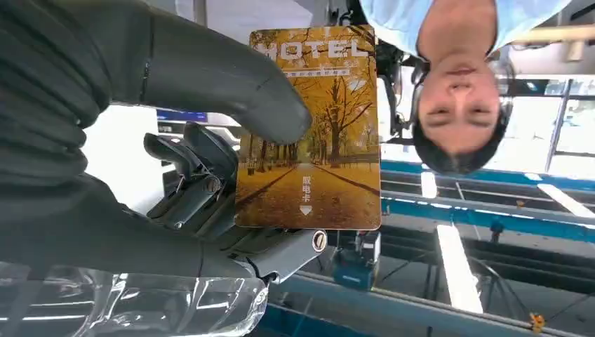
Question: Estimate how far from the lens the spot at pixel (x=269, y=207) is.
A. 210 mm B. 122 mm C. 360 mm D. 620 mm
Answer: B

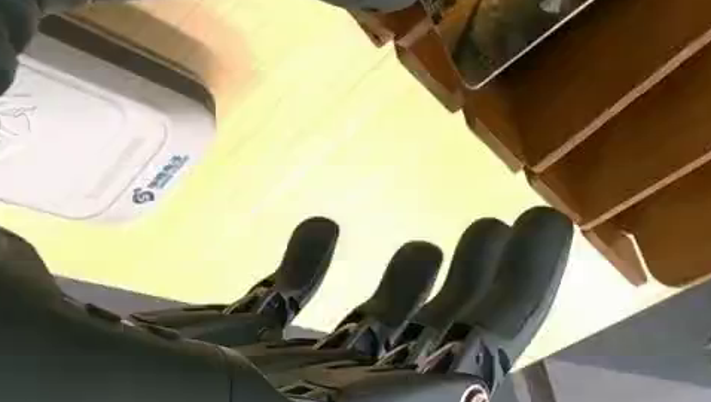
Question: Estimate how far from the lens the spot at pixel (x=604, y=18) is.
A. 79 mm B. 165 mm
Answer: B

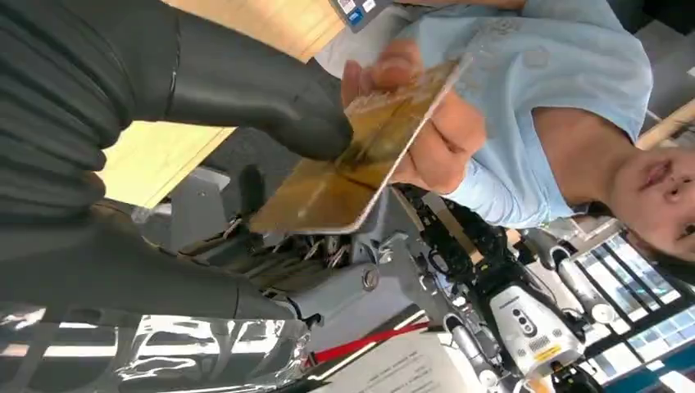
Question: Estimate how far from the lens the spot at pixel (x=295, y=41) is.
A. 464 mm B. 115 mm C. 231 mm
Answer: A

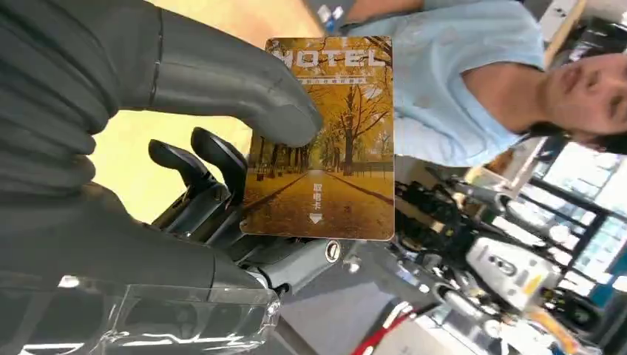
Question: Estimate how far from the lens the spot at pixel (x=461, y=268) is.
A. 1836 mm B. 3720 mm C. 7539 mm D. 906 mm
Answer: A

